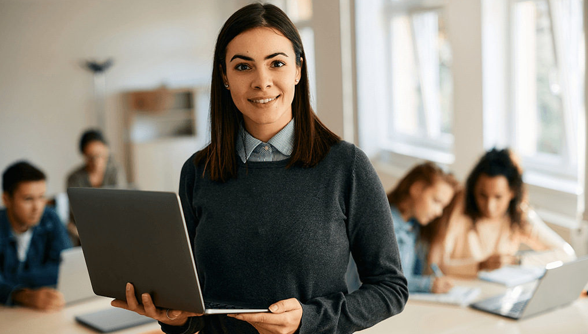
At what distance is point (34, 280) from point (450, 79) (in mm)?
3234

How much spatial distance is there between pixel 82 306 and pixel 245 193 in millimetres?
1452

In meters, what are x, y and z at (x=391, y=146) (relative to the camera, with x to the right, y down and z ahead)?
(0.88, -0.18, 4.97)

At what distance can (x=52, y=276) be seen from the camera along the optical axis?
248 cm

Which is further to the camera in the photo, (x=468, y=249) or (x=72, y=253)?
(x=468, y=249)

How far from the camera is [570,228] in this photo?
3033 millimetres

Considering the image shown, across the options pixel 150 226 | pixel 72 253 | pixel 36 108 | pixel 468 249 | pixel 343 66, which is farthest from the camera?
pixel 36 108

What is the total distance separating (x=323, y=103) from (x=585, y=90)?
1.29 meters

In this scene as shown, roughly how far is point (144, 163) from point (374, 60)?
3.27m

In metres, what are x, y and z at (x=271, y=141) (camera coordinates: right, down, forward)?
(-0.04, -0.05, 1.09)

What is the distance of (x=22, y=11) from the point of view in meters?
6.03

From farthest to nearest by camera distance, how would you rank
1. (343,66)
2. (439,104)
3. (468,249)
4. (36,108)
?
1. (36,108)
2. (439,104)
3. (343,66)
4. (468,249)

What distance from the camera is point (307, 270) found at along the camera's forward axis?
1042mm

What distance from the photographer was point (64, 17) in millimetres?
6264

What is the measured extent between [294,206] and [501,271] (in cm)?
175

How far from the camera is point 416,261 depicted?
2518 mm

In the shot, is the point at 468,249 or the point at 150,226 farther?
the point at 468,249

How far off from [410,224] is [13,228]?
185 centimetres

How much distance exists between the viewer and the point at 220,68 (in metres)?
1.10

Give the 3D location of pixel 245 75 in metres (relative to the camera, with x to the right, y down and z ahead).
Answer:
(-0.09, -0.17, 1.05)

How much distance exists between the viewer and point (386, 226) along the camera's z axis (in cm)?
106

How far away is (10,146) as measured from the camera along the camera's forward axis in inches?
239

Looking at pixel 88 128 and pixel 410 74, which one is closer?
pixel 410 74
